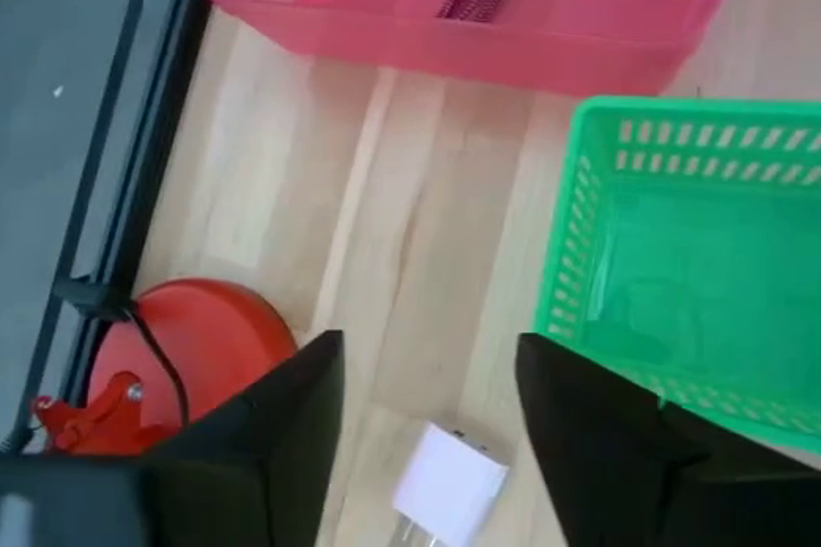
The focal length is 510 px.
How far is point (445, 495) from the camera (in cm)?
21.9
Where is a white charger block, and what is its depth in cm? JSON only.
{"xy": [453, 476], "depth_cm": 21.9}
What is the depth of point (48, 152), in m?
1.492
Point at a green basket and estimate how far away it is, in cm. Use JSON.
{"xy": [705, 293], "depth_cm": 22.1}
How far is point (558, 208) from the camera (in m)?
0.193
